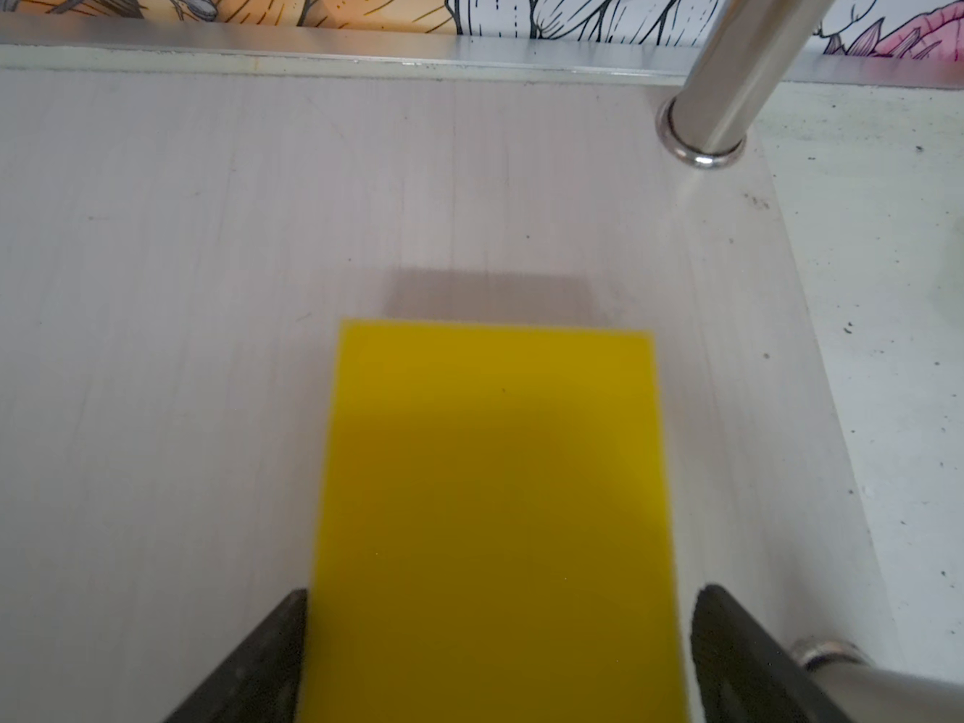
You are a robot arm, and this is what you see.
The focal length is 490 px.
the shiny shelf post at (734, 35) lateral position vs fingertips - 6.4 cm to the right.
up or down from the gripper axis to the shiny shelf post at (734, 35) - Up.
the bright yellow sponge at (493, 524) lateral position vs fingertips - 0.2 cm to the left.
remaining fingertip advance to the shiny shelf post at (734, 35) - 9.4 cm.
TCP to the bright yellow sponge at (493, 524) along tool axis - 1.0 cm.
